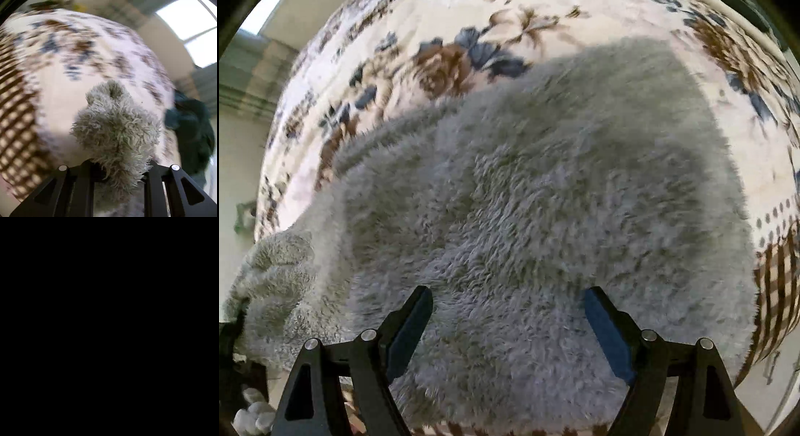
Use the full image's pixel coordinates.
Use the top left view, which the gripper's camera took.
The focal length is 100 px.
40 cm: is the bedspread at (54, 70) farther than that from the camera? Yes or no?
no
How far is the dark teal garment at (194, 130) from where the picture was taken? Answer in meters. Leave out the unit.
0.554
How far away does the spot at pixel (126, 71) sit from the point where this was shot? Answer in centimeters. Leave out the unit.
51.6
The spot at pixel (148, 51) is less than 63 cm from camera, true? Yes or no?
no
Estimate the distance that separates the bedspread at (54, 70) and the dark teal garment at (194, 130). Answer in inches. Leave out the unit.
35.1
